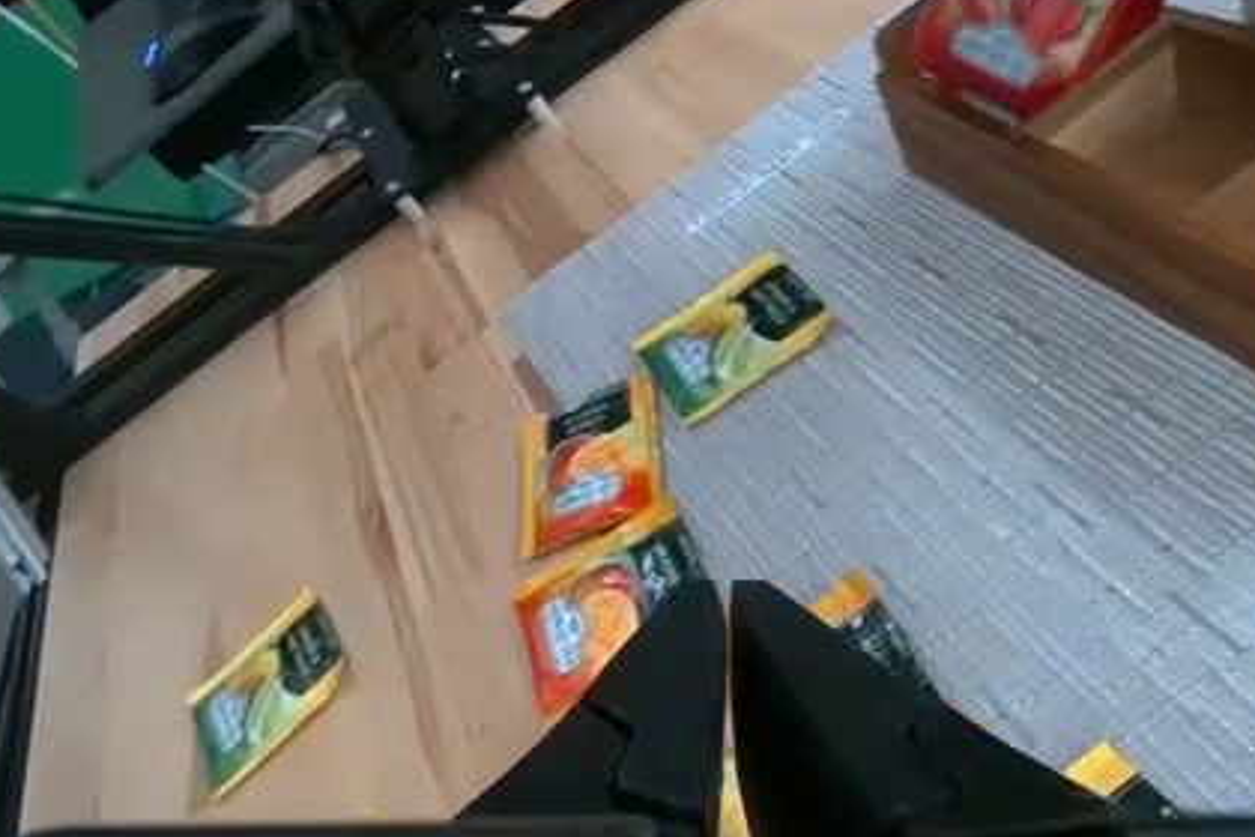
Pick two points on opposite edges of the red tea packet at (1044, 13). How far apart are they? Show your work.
True size ≈ 8.2 cm
Edges: (921, 13), (1154, 13)
Apparent size = 1154 - 921 = 233 px
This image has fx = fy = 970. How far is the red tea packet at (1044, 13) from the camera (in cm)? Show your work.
Distance = focal length * true size / apparent size = 970 * 8.2 / 233 = 34.1 cm
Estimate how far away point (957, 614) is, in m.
0.295
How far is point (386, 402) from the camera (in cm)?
52.1
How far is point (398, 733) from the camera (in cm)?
37.5
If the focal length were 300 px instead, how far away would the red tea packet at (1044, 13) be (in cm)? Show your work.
Distance = focal length * true size / apparent size = 300 * 8.2 / 233 = 10.6 cm
